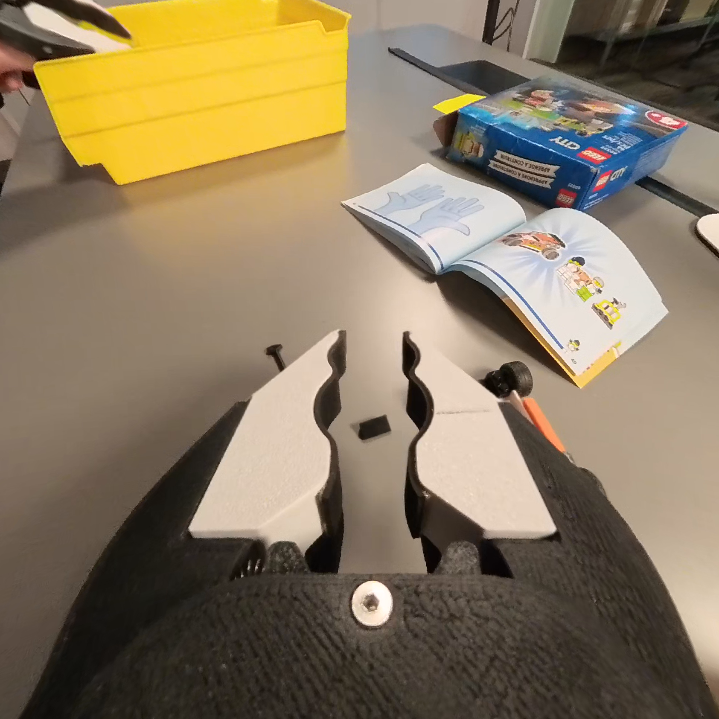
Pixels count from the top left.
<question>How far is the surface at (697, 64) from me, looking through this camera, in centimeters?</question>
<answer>approximately 260.3 cm</answer>
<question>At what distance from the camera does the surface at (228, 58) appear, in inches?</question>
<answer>approximately 13.2 in</answer>
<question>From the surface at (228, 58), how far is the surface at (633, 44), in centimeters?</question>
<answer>approximately 423.1 cm</answer>
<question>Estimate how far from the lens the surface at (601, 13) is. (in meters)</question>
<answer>approximately 2.600 m</answer>
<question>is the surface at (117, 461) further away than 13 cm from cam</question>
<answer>yes</answer>
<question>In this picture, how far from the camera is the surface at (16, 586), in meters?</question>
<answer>approximately 0.157 m</answer>
